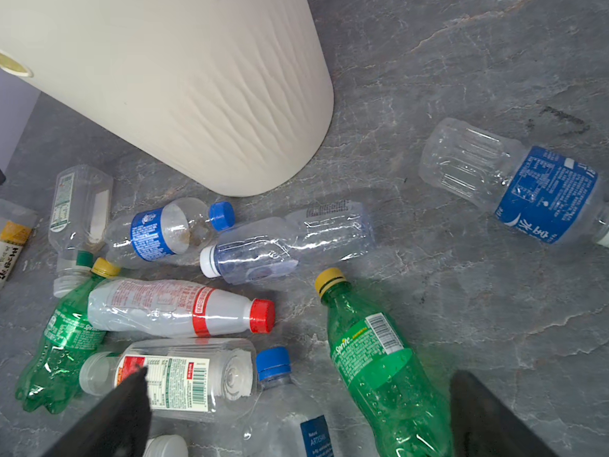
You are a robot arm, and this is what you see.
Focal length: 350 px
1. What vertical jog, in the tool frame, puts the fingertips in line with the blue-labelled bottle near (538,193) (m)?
The up/down move of the end effector in its own frame that lines it up with the blue-labelled bottle near (538,193) is 0.032 m down.
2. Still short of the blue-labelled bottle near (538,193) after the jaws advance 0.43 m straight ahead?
no
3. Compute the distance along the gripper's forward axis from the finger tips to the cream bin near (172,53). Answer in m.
0.182 m from the fingertips.
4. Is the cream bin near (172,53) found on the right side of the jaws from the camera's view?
no
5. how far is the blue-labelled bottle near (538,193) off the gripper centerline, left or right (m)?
For the blue-labelled bottle near (538,193): 0.184 m to the right.
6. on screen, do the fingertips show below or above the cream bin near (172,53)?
The fingertips appear below the cream bin near (172,53) in the shot.
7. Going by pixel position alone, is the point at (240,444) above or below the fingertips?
In the photo, the point at (240,444) is below the fingertips.
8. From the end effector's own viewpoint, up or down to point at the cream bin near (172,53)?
Up, toward the cream bin near (172,53).
